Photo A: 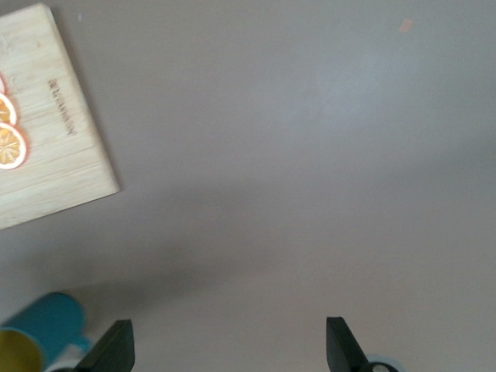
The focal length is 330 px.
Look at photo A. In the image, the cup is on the left.
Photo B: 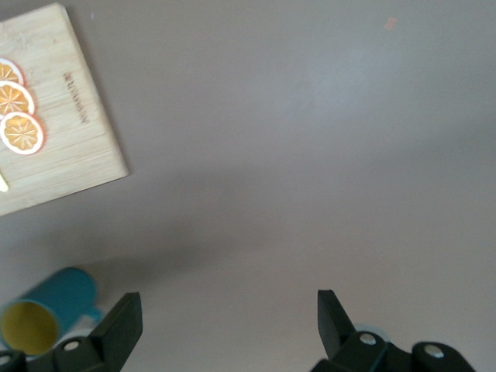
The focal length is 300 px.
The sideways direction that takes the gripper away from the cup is right.
